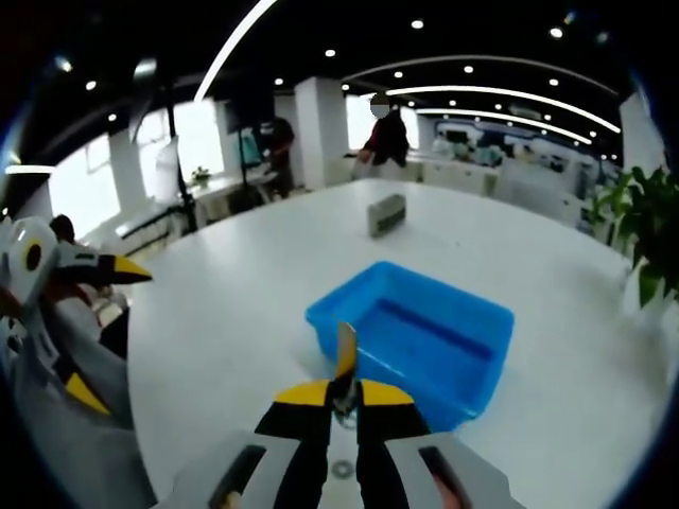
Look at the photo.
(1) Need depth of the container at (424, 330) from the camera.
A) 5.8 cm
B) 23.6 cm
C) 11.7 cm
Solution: B)
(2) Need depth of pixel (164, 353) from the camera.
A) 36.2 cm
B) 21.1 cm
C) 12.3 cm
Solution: B)
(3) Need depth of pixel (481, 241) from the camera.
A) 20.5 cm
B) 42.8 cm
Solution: B)
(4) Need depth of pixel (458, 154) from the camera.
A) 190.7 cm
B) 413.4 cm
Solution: B)
